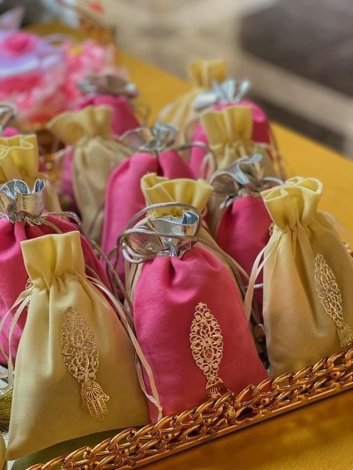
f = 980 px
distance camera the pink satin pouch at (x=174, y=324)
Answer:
~75.7 centimetres
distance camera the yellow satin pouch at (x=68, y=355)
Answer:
~75.3 centimetres
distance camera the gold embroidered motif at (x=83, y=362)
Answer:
~75.5 centimetres
